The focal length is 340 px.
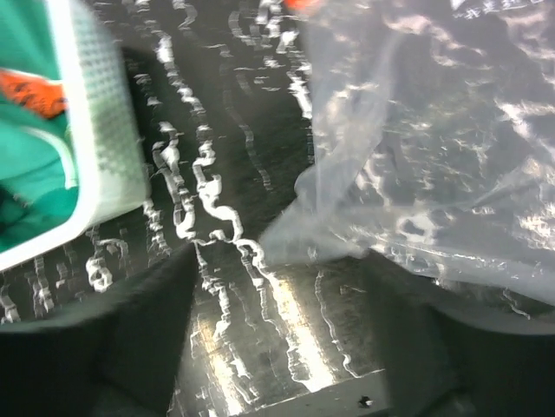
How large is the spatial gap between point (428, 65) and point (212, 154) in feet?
0.651

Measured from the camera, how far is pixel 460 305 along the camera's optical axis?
0.282 ft

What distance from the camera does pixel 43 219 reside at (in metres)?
0.327

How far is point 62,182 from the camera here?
0.305 metres

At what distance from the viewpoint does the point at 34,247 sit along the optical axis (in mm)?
250

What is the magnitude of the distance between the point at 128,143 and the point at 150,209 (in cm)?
6.9

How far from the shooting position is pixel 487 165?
0.241m

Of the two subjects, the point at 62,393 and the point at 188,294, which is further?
the point at 188,294

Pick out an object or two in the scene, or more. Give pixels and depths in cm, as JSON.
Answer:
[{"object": "apparently empty bag", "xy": [416, 130], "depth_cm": 25.9}]

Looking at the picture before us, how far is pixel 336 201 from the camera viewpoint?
0.279 metres

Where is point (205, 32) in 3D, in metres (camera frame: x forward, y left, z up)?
(0.331, 0.074, 0.176)

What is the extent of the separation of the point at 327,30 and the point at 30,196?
305 millimetres

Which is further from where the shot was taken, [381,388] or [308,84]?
[308,84]

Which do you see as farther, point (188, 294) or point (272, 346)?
point (272, 346)

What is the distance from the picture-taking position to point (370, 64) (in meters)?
0.273

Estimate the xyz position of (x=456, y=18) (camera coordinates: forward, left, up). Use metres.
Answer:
(0.251, -0.132, 0.145)

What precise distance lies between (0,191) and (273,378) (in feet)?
1.021

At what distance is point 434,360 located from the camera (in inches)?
3.13
